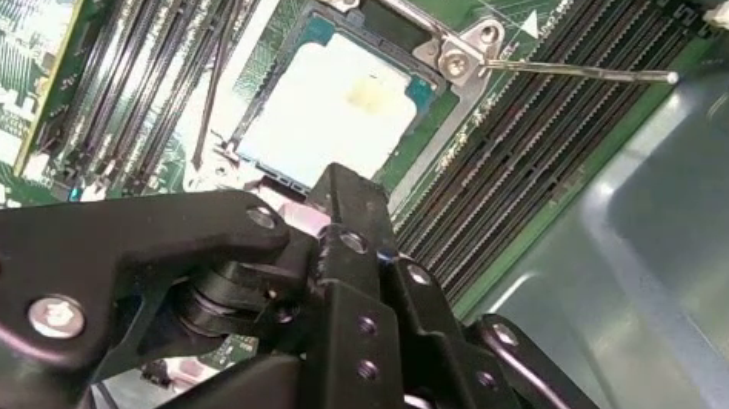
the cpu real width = 4.3 cm
